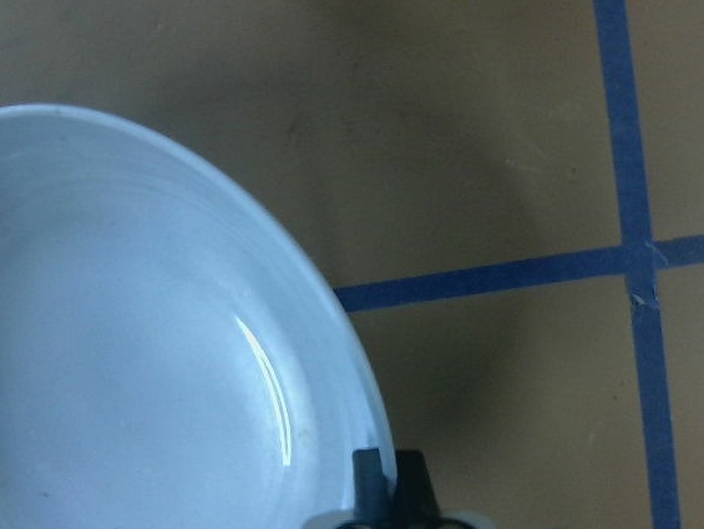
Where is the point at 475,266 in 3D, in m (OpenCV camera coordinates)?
(0.045, 0.001, 0.212)

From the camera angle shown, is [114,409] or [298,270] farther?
[114,409]

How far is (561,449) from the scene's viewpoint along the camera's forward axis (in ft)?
0.708

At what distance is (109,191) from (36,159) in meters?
0.023

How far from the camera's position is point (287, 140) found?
0.706 ft

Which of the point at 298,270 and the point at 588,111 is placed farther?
the point at 588,111

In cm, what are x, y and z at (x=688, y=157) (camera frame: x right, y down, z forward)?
(11.4, -3.6, 19.8)

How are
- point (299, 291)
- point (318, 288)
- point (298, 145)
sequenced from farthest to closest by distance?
point (298, 145), point (299, 291), point (318, 288)

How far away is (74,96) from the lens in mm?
225

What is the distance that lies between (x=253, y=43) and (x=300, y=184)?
54mm

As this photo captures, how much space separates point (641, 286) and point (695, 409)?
50 millimetres

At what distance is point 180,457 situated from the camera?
209 millimetres

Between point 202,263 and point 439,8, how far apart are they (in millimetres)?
121

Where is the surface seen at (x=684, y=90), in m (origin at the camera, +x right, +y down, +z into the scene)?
(0.111, -0.058, 0.196)

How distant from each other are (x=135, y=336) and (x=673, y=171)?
19.6 cm

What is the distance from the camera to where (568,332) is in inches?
8.27

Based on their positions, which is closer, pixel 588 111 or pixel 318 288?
pixel 318 288

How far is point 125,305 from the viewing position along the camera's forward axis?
204 mm

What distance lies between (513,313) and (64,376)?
0.167 m

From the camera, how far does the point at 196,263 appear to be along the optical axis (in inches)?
7.93

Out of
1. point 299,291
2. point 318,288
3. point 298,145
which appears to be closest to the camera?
point 318,288

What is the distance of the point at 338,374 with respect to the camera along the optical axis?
0.196 meters

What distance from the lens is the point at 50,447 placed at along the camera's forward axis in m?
0.215
